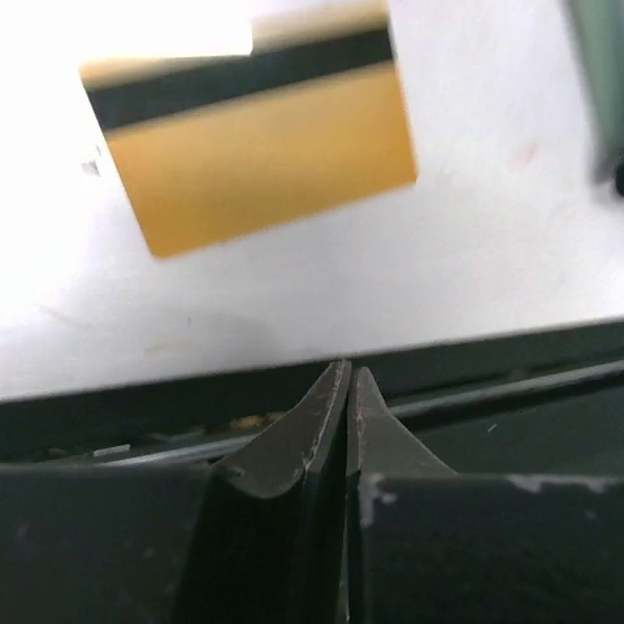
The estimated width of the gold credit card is 46 mm.
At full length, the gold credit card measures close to 85 mm.
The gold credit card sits 144 mm from the camera.
